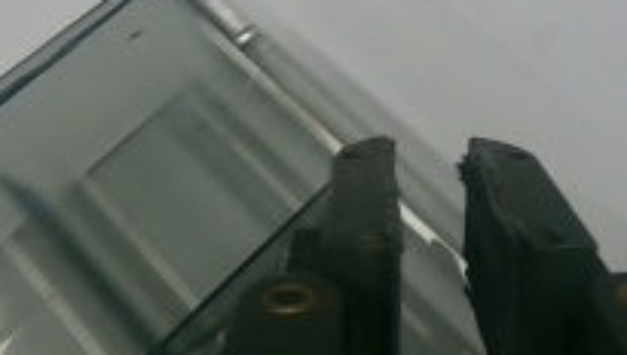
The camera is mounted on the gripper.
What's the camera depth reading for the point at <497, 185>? Depth: 8.9 cm.
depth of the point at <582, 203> I'd estimate 17.2 cm.
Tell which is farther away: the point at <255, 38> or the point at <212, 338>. The point at <255, 38> is deeper.
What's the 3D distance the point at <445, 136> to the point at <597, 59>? Close to 5.1 cm.
